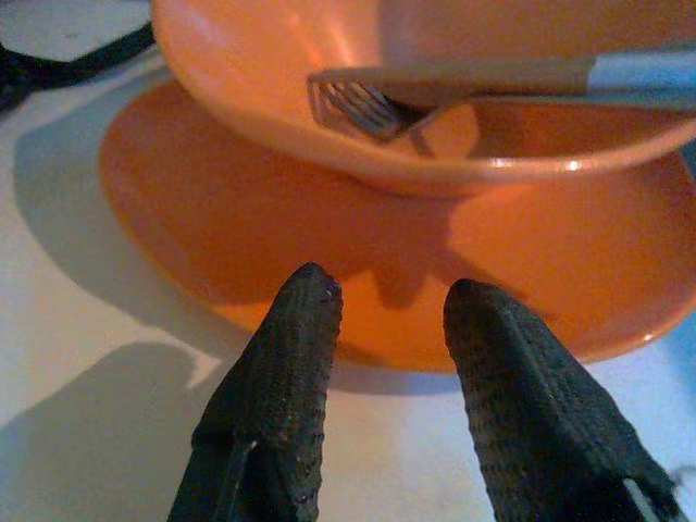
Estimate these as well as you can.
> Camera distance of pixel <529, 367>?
67 mm
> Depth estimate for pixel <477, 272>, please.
143 mm
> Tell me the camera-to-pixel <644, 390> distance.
122 mm
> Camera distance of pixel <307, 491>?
63 mm
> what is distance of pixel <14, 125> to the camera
209 mm
